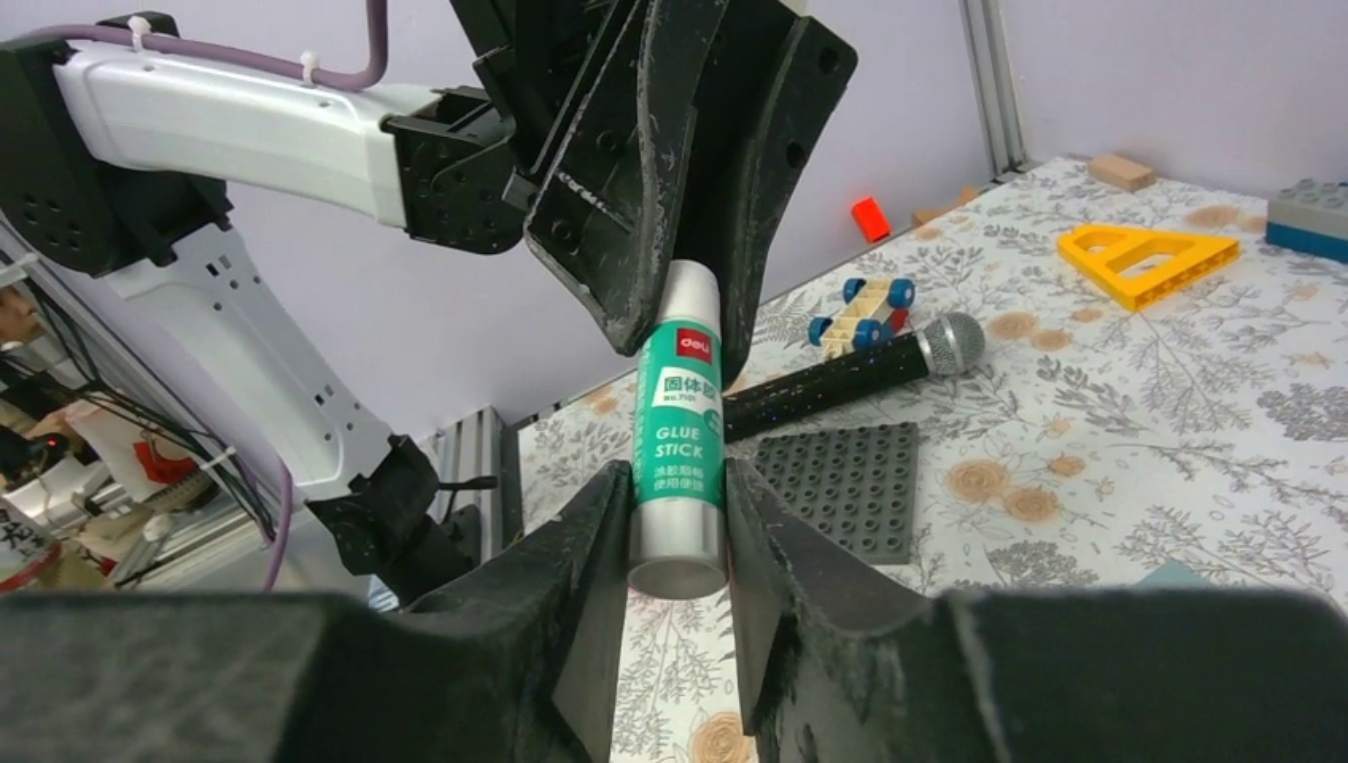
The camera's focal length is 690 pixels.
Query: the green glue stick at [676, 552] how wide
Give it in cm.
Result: Approximately 1.8 cm
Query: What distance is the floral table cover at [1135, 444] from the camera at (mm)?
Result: Approximately 434 mm
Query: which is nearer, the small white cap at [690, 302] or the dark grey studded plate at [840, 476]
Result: The small white cap
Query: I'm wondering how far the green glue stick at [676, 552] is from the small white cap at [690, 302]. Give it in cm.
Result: Approximately 6.5 cm
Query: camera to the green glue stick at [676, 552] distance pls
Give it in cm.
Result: Approximately 12.3 cm
